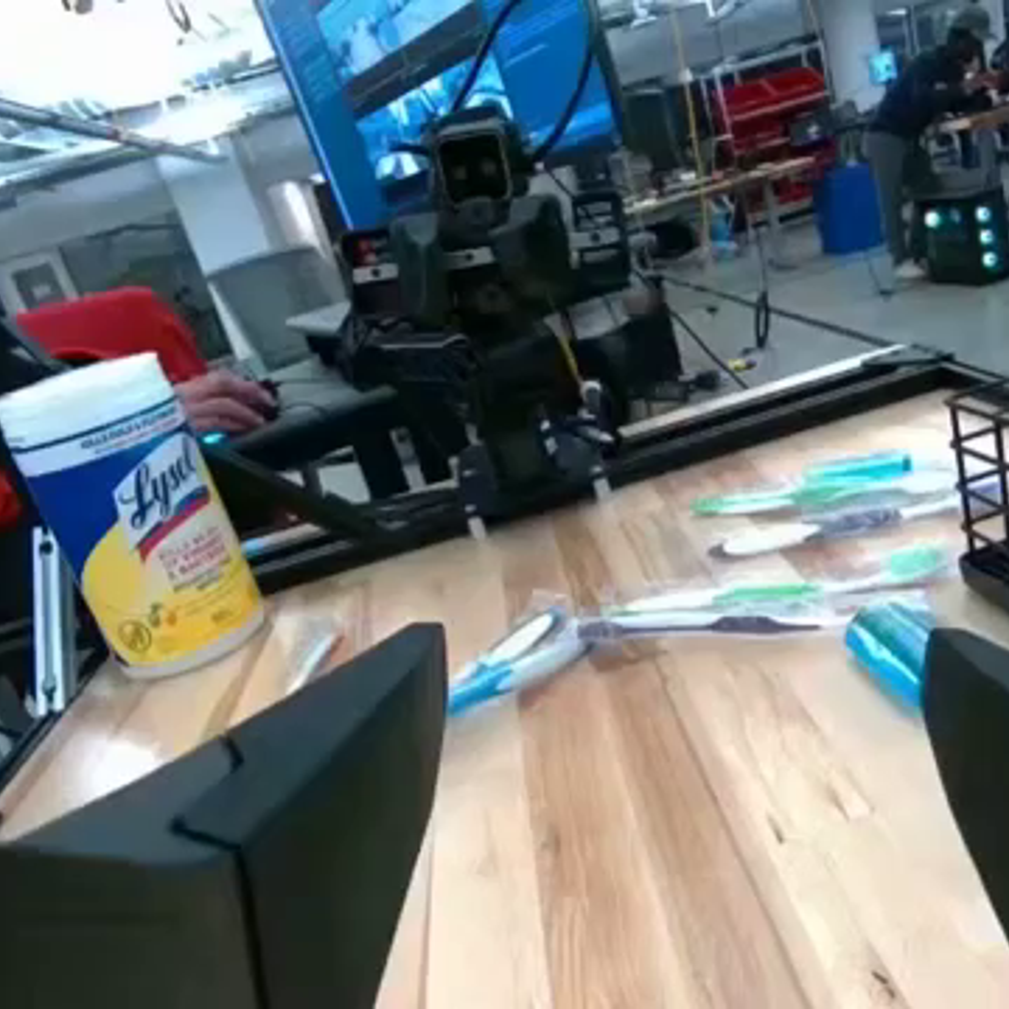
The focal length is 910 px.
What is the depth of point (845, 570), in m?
0.524
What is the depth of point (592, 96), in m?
1.089
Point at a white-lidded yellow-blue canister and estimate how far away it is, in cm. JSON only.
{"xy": [99, 433], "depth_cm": 58.6}
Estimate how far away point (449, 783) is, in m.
0.431
